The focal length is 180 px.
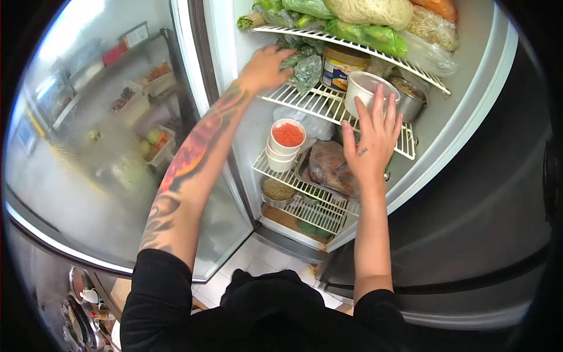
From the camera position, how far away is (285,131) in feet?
1.82

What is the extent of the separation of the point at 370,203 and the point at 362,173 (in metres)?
0.07

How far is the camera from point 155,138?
119.8 centimetres

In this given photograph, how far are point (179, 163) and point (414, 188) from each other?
1.557ft

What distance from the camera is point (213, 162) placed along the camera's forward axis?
28.9 centimetres

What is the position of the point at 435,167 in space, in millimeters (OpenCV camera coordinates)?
(305, -26, 263)

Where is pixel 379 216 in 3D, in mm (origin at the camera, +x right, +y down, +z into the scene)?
(201, 74, 333)

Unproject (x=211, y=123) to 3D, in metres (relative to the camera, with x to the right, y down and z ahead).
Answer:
(-0.122, -0.097, 0.281)

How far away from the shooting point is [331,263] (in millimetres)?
1311

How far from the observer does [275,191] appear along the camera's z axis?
33.39 inches

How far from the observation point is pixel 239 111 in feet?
1.00

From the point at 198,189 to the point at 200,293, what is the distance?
56.49 inches

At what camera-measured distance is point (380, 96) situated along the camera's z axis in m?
0.27

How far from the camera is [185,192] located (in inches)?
9.86

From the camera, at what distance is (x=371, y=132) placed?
0.29m
